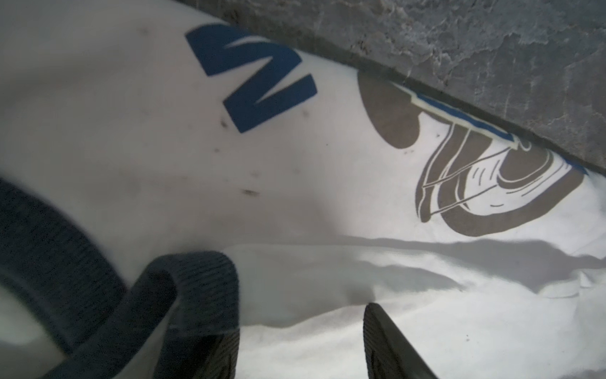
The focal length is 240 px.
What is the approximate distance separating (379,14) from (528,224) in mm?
141

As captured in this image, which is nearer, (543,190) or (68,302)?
(68,302)

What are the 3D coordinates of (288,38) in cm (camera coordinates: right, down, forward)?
(-0.5, -4.8, 8.2)

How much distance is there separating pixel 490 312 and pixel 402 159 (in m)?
0.113

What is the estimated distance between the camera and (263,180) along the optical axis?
99mm

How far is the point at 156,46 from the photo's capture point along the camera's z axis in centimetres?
8.0

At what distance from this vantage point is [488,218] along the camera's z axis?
0.433 feet

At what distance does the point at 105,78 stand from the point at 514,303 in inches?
9.12

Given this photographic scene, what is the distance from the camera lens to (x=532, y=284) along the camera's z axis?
0.150 metres

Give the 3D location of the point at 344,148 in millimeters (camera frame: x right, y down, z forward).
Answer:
(18, -17, 103)

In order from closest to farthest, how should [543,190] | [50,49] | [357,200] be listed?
1. [50,49]
2. [357,200]
3. [543,190]

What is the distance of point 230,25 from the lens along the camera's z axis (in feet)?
0.257

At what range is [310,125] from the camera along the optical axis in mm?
97

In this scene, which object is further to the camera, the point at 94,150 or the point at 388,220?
the point at 388,220

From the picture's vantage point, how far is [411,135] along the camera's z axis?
10.8cm

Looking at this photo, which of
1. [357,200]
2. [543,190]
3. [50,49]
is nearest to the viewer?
[50,49]

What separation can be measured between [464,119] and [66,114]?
15.6 centimetres

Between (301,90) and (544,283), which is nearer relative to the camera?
(301,90)

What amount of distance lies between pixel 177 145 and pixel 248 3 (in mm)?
51

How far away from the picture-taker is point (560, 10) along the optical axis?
11.5 cm

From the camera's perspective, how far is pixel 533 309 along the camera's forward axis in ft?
0.507

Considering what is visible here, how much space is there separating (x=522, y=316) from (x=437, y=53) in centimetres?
16.2

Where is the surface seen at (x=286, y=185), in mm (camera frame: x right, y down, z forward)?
(-7, -2, 102)
